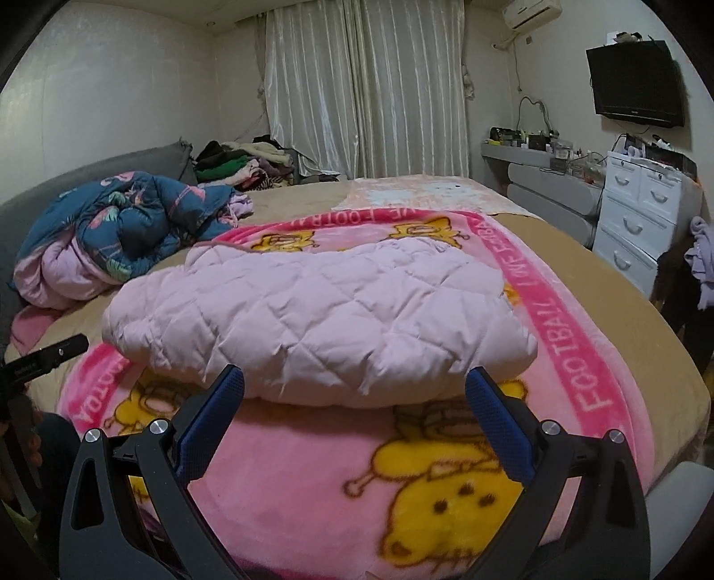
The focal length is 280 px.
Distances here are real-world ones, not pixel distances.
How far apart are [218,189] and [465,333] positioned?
1203mm

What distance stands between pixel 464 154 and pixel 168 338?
302.6 centimetres

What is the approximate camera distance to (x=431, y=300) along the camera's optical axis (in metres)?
0.262

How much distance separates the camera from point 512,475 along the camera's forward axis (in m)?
0.060

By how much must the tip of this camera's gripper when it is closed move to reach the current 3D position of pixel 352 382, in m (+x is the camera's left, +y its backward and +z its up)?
(0.004, -0.096, -0.040)

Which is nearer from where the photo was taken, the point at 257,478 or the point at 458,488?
the point at 458,488

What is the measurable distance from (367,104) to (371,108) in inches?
2.75

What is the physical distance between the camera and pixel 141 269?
2.493 feet

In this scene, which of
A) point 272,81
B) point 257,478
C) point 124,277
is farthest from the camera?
point 272,81

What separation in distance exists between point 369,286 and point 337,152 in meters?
2.791

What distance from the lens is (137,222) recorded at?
0.747 meters

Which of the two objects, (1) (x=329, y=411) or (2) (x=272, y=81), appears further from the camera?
(2) (x=272, y=81)

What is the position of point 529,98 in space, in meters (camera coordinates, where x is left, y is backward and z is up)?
(-1.730, -1.783, 1.933)

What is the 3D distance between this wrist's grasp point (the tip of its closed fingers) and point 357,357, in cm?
9.6

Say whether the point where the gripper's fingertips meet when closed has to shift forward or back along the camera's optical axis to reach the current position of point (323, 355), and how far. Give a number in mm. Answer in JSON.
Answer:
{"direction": "forward", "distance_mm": 101}

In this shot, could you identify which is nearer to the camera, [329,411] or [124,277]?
[329,411]

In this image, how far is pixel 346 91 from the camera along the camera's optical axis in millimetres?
2222

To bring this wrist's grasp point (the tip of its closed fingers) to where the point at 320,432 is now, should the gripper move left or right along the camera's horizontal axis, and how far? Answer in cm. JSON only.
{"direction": "left", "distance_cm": 3.6}

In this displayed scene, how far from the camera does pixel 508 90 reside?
6.687ft

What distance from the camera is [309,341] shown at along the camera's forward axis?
0.240m

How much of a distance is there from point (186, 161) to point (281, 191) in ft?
3.410

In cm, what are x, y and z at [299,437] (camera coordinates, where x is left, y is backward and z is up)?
(5.7, -24.5, -14.6)

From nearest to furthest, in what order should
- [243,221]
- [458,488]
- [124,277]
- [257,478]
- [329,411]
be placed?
1. [458,488]
2. [257,478]
3. [329,411]
4. [124,277]
5. [243,221]

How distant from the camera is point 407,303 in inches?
10.82

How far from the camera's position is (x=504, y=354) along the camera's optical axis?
19.7cm

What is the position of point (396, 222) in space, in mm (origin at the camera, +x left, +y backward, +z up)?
(-121, -799, 211)

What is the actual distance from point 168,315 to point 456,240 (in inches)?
24.53
